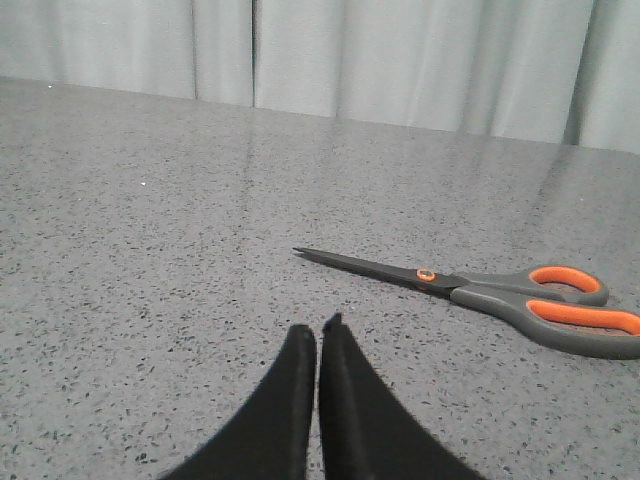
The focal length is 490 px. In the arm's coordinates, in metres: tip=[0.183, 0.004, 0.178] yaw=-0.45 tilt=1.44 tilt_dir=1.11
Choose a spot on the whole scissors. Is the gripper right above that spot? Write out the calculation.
Whole scissors: pixel (479, 296)
Spot straight below the gripper: below the image
Error right in the image ≈ 0.098 m
Error up in the image ≈ 0.133 m
Image right, in the arm's axes = (cos(yaw), sin(yaw)) = (cos(-0.45), sin(-0.45)) = (0.900, -0.435)
Image up, in the arm's axes = (-sin(yaw), cos(yaw)) = (0.435, 0.900)
Move = error right × image right + error up × image up = 0.098 × (0.900, -0.435) + 0.133 × (0.435, 0.900) = (0.146, 0.077) m
New position = tip + move = (0.183, 0.004) + (0.146, 0.077) = (0.329, 0.081) m
Length of the move = √(0.146² + 0.077²) = 0.165 m
Lined up (within 0.02 m)? 0.165 ≥ 0.02, so no
